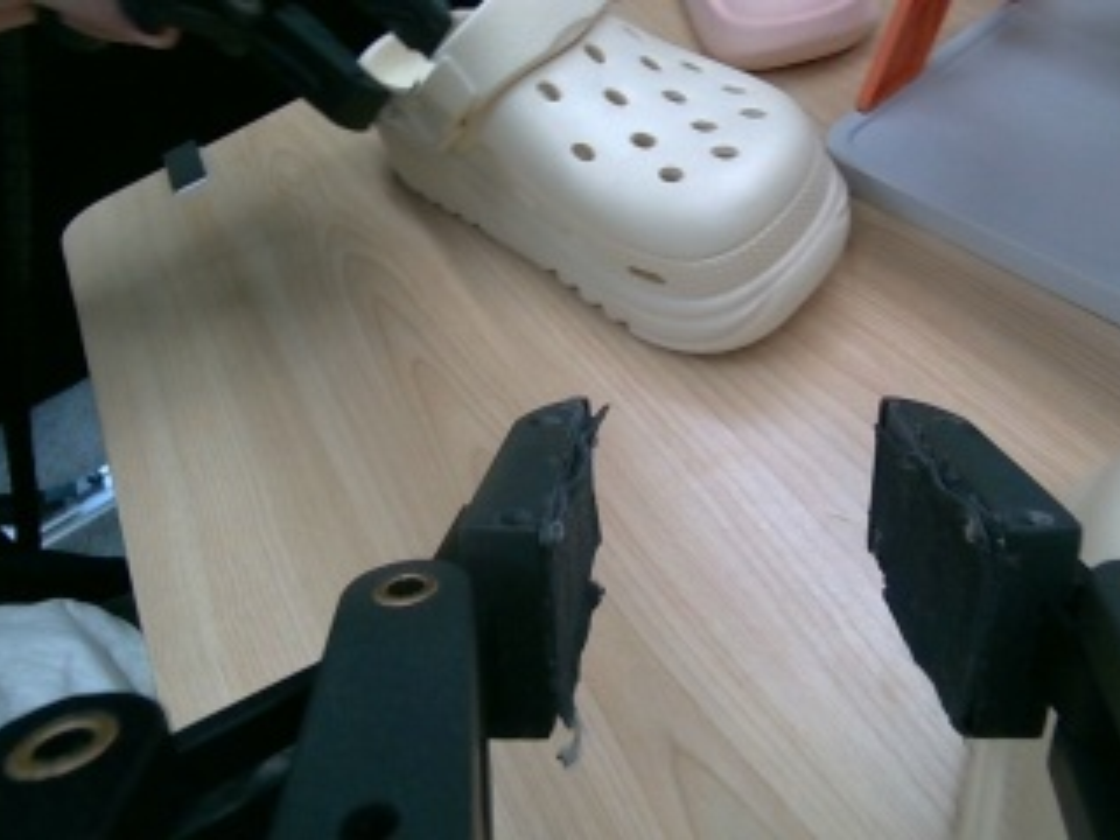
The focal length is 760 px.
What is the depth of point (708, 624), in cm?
22.3
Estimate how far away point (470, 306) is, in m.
0.324
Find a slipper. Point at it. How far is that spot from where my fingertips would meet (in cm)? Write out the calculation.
Where the fingertips would meet: at (734, 463), depth ≈ 11.2 cm
Slipper: at (617, 152), depth ≈ 25.5 cm
Forward = object depth - fingertip depth = 25.5 - 11.2 = 14.3 cm
Right of the fingertips ≈ -2.8 cm
Down from the fingertips ≈ -9.6 cm
Distance = √(forward² + right² + down²) = √(14.3² + (-2.8)² + (-9.6)²) = 17.4 cm
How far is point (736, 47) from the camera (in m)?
0.371
